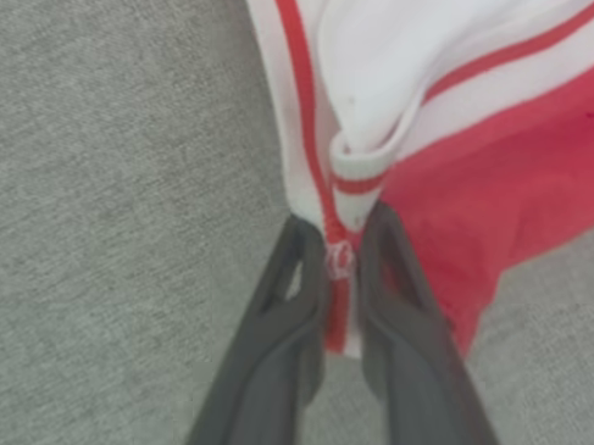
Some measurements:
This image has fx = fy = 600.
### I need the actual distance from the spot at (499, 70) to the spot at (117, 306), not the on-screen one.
11.2cm

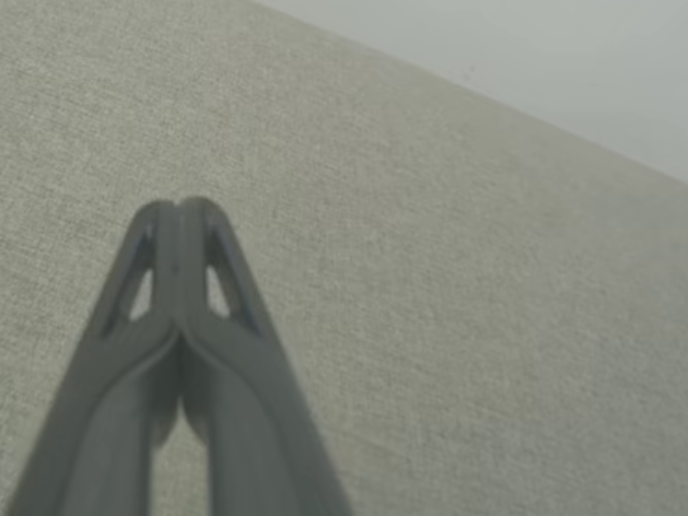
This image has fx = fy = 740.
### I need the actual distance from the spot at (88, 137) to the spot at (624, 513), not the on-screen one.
23.2cm

